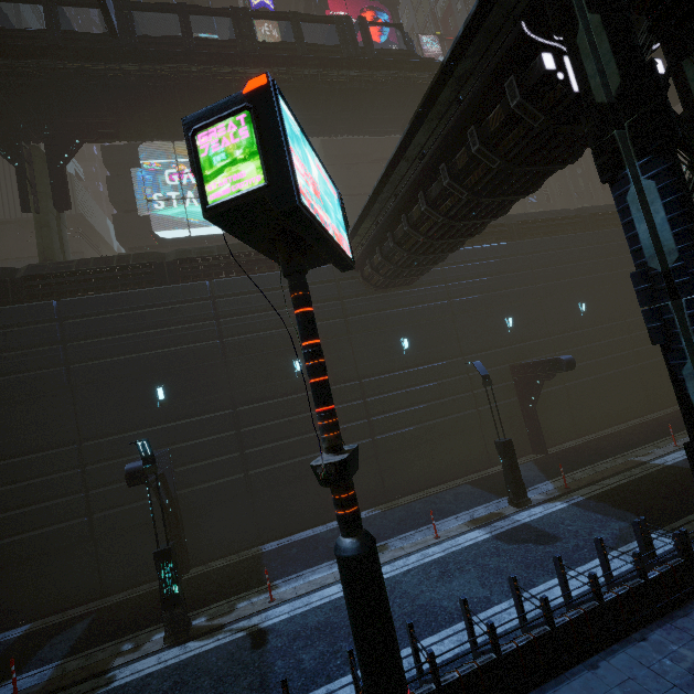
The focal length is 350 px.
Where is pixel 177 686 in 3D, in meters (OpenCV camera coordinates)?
(-3.92, 7.84, 8.08)

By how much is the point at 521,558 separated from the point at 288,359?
11601 mm

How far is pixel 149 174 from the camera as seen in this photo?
1043 inches

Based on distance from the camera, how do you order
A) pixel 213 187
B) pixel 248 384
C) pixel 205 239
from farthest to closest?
pixel 205 239 > pixel 248 384 > pixel 213 187

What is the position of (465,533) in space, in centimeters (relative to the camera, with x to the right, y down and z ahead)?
(410, 648, 1224)

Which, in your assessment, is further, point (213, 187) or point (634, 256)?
point (634, 256)

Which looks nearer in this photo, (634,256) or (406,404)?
(634,256)

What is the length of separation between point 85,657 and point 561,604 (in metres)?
12.8

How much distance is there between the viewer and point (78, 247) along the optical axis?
2875cm

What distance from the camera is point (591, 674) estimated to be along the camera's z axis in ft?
20.4

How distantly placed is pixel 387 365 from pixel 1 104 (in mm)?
23254

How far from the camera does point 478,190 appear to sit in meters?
9.73

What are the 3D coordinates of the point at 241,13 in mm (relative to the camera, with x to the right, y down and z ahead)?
(-5813, -18274, 19444)

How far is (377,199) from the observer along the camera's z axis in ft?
41.6

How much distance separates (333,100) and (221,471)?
2229 centimetres

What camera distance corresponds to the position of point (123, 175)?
2627 cm

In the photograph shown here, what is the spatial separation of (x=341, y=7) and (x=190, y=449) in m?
39.0

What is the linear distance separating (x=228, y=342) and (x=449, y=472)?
496 inches

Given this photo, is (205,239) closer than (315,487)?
No

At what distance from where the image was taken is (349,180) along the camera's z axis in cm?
3103

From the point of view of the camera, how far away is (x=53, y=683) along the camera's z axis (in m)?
9.13

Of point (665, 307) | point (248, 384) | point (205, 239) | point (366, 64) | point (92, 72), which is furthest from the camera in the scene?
point (205, 239)

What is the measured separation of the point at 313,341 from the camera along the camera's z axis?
15.7ft
